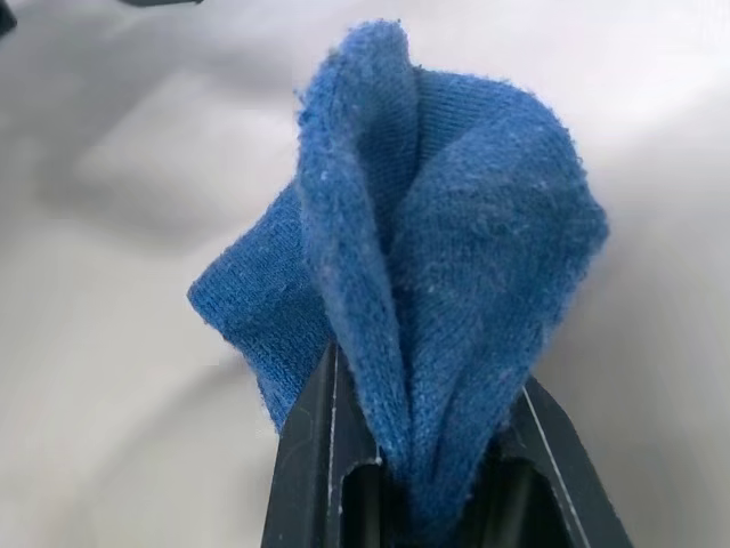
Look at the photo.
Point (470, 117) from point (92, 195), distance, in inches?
5.1in
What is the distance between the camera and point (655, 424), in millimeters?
78mm
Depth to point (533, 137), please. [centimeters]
6.6cm
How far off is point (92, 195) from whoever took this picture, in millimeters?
147mm
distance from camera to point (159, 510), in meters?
0.095m
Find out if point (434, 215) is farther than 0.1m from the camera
no
